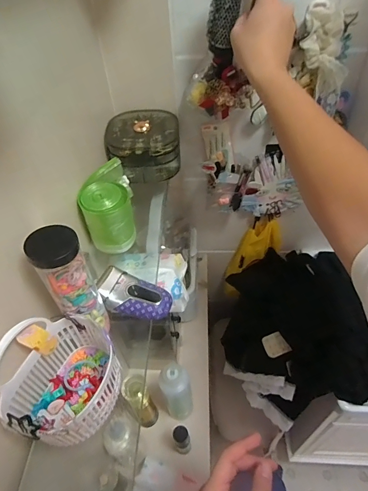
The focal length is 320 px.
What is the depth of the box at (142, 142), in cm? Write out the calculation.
Edge pixels: (104, 146), (180, 146)
Actual span ≈ 16.3 cm
Span in the image = 180 − 104 = 76 px
Depth = focal length × actual span ÷ span in the image = 320 × 16.3 ÷ 76 = 68.6 cm
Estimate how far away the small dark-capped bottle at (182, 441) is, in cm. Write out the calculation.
Edge pixels: (178, 425), (185, 454)
Actual span ≈ 6.2 cm
Span in the image = √((185 − 178)² + (454 − 425)²) = 30 px
Depth = focal length × actual span ÷ span in the image = 320 × 6.2 ÷ 30 = 66.1 cm
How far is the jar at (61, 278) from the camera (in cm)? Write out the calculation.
Edge pixels: (66, 225), (108, 332)
Actual span ≈ 13.5 cm
Span in the image = √((108 − 66)² + (332 − 225)²) = 115 px
Depth = focal length × actual span ÷ span in the image = 320 × 13.5 ÷ 115 = 37.6 cm
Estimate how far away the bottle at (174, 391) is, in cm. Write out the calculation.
Edge pixels: (168, 365), (186, 418)
Actual span ≈ 11.9 cm
Span in the image = √((186 − 168)² + (418 − 365)²) = 56 px
Depth = focal length × actual span ÷ span in the image = 320 × 11.9 ÷ 56 = 68.0 cm
